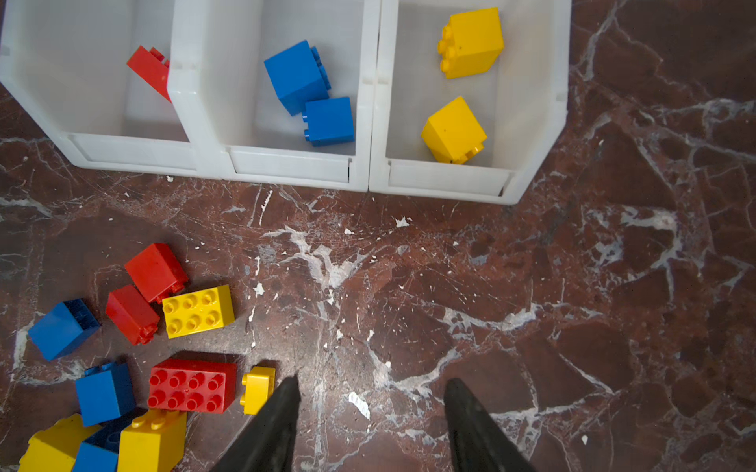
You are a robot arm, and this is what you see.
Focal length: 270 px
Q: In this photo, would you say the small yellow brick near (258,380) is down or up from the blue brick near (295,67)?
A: Down.
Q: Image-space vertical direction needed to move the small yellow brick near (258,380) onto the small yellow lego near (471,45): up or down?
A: Up.
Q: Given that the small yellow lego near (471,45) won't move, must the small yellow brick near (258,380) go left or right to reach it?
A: Right.
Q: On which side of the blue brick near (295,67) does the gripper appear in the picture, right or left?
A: Right.
